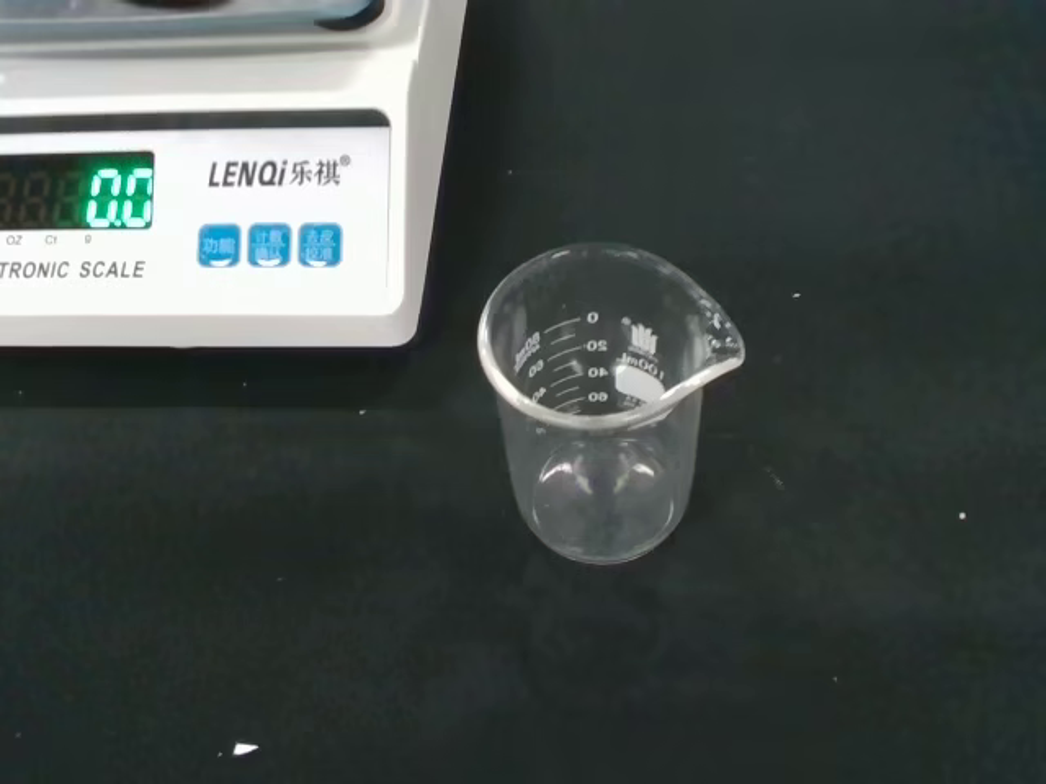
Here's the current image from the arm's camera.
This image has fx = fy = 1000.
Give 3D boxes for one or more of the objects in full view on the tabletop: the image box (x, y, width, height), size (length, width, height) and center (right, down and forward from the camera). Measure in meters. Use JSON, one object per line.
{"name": "clear glass beaker", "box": [479, 245, 266, 319], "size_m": [0.053, 0.051, 0.077], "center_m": [0.019, 0.008, 0.256]}

